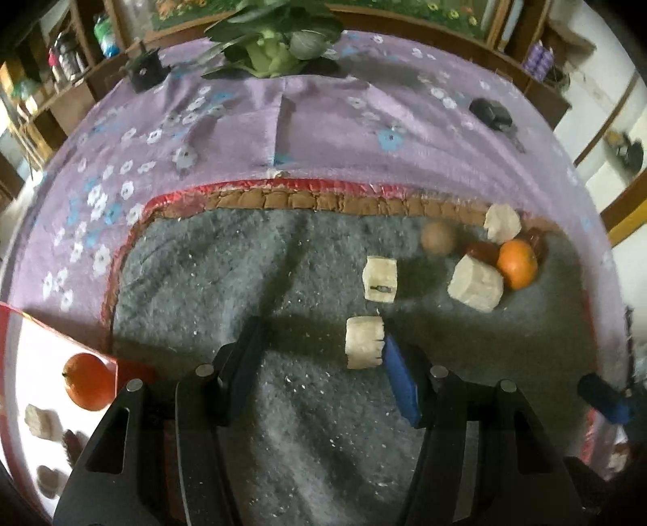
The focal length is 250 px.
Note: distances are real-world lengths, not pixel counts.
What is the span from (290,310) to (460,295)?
0.09 metres

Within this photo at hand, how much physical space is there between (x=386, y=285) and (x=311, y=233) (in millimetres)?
54

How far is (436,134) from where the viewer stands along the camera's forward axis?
0.635ft

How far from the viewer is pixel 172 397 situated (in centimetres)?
6.5

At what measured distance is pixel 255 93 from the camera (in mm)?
213

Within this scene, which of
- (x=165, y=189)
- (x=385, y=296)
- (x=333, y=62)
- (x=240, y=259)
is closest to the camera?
(x=385, y=296)

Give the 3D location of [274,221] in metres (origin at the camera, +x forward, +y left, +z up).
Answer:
(0.141, 0.026, 0.025)

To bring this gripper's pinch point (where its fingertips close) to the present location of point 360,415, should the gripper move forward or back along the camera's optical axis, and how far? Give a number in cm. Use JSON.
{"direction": "back", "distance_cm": 2.3}

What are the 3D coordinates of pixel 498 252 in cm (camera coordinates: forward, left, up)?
(13.5, -11.9, 0.8)

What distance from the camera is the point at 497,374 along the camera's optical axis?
0.12 meters

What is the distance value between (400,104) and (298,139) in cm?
11.9

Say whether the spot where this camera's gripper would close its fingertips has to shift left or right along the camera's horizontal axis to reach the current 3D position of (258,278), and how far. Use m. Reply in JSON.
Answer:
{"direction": "left", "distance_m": 0.032}

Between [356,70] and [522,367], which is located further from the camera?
[356,70]

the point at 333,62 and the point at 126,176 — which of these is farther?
the point at 333,62

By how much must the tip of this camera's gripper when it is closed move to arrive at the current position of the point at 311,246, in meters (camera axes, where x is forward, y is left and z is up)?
(0.009, 0.004, 0.044)

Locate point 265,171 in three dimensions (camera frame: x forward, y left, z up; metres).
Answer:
(0.160, 0.038, 0.064)

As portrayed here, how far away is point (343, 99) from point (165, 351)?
0.26 meters

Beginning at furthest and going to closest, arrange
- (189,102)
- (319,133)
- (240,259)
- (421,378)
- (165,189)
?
1. (189,102)
2. (319,133)
3. (165,189)
4. (240,259)
5. (421,378)

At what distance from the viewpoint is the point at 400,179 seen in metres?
0.16

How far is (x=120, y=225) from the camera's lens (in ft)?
0.49

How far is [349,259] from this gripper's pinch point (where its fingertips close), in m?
0.04

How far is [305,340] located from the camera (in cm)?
12.1

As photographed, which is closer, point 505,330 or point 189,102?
point 505,330

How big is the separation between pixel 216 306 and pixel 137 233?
0.08 meters

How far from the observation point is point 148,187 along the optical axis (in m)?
0.16

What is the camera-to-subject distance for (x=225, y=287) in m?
0.13

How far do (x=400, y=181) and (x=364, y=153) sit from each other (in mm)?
38
